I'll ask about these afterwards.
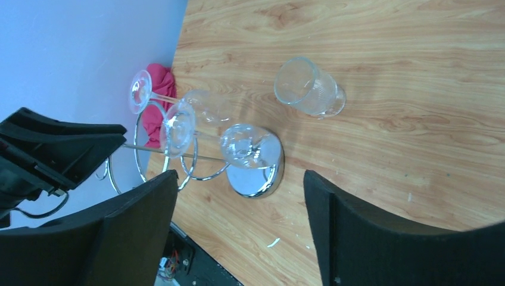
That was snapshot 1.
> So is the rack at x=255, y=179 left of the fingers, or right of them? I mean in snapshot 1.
Relative to the gripper, the rack at x=255, y=179 is on the right.
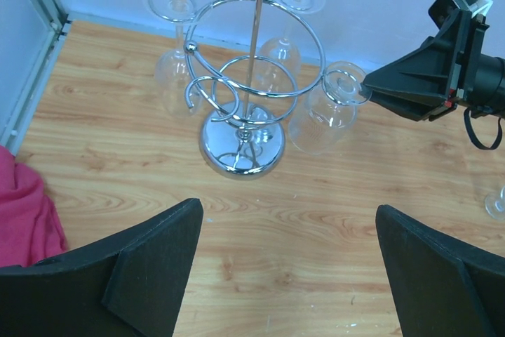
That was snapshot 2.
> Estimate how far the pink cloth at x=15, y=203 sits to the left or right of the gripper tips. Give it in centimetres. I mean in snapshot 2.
The left-right offset of the pink cloth at x=15, y=203 with respect to the end effector is 34.7 centimetres left.
